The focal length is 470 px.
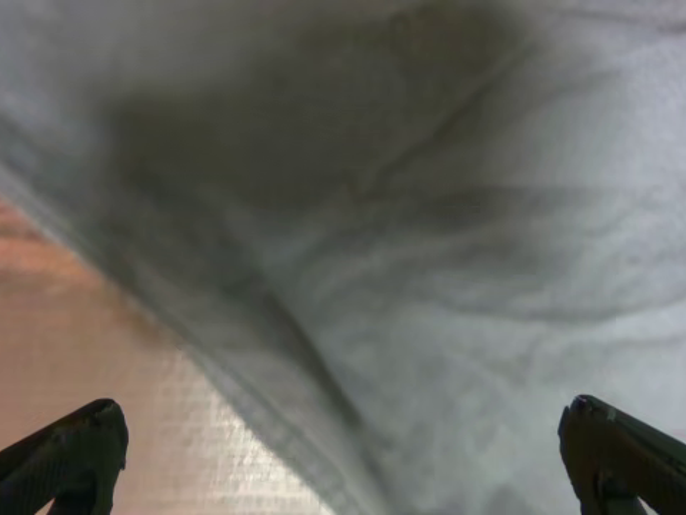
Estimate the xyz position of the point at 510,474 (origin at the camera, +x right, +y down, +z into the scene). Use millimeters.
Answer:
(57, 74, 156)

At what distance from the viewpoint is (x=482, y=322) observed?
0.150 meters

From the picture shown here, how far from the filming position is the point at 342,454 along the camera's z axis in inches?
6.00

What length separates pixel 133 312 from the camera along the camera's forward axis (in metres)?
0.143

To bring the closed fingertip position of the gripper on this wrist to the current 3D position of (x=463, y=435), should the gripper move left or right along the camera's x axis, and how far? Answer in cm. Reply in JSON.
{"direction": "right", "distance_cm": 4.1}

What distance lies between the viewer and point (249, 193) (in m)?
0.141

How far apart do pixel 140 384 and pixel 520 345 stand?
12.3 centimetres

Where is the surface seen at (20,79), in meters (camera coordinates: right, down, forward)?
(-0.094, -0.052, 0.134)

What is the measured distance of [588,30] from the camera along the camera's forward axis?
141 millimetres

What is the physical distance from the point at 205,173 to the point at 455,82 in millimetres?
80

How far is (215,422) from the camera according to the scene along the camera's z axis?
149 mm

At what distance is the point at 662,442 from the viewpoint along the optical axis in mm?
70

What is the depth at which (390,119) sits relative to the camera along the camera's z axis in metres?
0.141

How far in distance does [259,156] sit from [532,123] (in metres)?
0.085

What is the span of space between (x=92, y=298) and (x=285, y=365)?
0.063 m

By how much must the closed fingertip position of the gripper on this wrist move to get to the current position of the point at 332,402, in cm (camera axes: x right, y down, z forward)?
(-0.3, 1.3, 5.5)

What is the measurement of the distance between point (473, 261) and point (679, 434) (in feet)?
0.315

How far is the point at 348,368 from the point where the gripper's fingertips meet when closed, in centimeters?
5.4

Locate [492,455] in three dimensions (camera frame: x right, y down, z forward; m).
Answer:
(0.050, 0.067, 0.155)

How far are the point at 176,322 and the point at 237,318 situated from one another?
0.019 metres

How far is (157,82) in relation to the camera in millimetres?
136

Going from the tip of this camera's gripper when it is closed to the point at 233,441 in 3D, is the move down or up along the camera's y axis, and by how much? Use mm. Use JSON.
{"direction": "down", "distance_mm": 26}
